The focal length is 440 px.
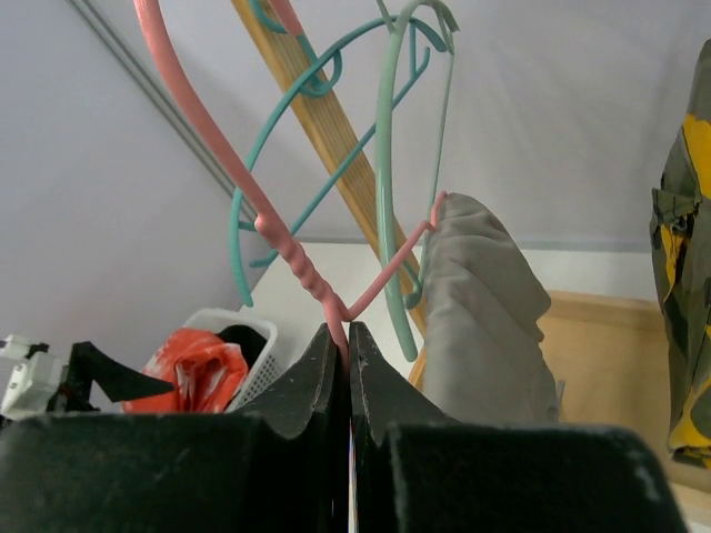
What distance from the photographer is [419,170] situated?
784 millimetres

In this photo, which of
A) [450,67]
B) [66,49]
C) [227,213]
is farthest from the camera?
[227,213]

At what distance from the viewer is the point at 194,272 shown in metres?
1.02

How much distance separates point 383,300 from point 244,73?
48.7cm

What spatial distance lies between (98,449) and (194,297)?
105.9 centimetres

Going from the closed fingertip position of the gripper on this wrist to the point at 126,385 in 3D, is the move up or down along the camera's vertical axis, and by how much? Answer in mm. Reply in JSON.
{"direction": "down", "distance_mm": 122}

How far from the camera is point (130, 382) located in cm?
53.3

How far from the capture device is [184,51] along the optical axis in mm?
796

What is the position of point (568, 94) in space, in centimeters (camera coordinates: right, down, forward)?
(27.9, -23.0, 56.6)

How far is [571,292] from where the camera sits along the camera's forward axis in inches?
24.49

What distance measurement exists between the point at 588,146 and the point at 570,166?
4.3cm

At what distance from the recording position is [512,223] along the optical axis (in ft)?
2.57

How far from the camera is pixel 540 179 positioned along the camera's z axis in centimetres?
68.5

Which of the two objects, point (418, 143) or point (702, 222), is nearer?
point (702, 222)

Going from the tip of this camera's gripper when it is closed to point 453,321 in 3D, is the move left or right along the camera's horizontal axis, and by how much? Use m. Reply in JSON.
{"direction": "right", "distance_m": 0.065}

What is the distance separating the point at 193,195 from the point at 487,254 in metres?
0.86

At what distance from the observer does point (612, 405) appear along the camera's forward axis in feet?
1.78

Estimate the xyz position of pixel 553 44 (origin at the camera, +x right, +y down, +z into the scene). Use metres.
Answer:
(0.243, -0.275, 0.526)

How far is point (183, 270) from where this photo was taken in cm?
100.2

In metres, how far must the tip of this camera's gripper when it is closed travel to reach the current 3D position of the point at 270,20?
0.29

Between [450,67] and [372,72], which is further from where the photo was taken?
[372,72]

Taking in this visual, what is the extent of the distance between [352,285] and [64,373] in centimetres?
55.3

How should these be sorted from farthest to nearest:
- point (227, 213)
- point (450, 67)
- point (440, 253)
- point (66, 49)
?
1. point (227, 213)
2. point (66, 49)
3. point (450, 67)
4. point (440, 253)

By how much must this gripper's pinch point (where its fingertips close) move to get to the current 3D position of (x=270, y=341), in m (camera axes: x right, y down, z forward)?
(-0.143, 0.103, 0.605)

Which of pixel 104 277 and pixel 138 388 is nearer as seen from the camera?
pixel 138 388

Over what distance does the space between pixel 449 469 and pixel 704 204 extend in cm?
39.0

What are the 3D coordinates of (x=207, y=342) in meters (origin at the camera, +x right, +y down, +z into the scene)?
(-0.245, 0.120, 0.718)
